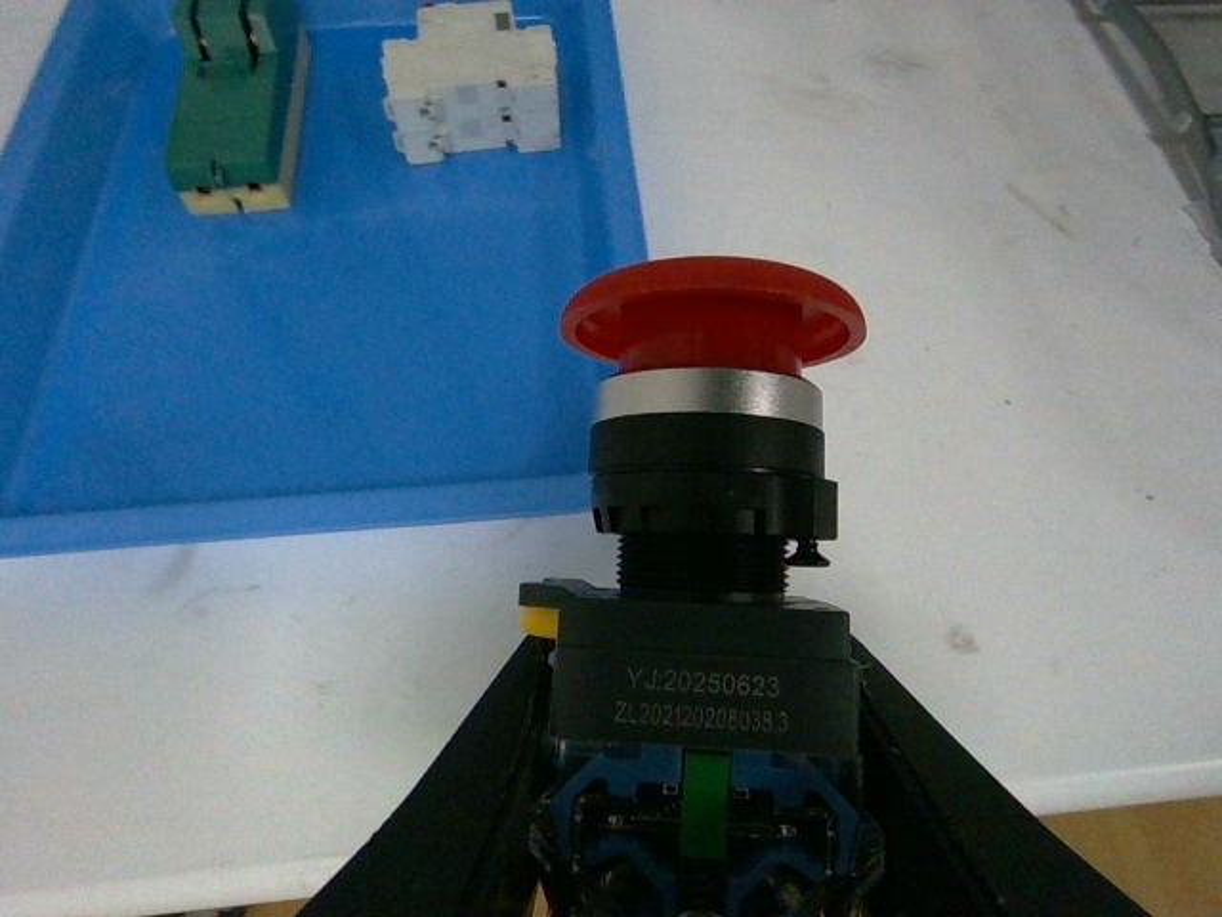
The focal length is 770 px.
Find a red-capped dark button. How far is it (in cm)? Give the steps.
Pixel: (711, 325)
Edge pixels: (564, 312), (864, 319)
Size in pixels = √((864 − 564)² + (319 − 312)²) = 300 px
Real size ≈ 3.4 cm
Depth = focal length × real size ÷ size in pixels = 770 × 3.4 ÷ 300 = 8.7 cm
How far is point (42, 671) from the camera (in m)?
0.247
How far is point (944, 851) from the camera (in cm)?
6.4
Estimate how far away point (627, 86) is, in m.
0.391
